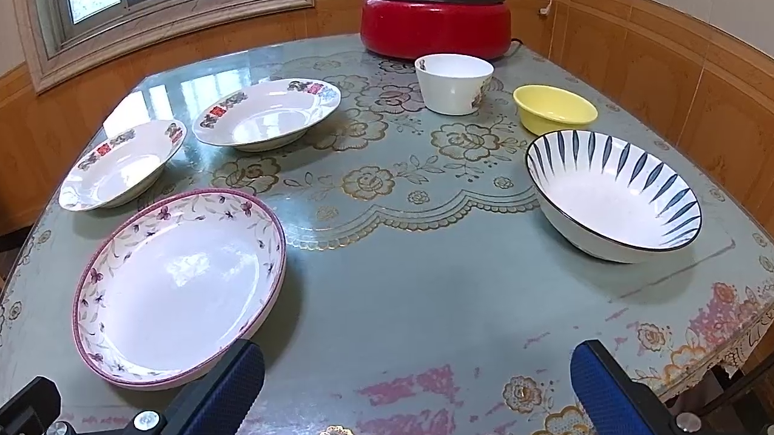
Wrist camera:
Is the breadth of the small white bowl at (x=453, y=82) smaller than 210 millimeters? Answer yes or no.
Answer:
yes
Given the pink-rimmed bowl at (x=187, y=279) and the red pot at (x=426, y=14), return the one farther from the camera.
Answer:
The red pot is the more distant one.
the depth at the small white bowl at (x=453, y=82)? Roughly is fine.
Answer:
Approximately 443 millimeters.
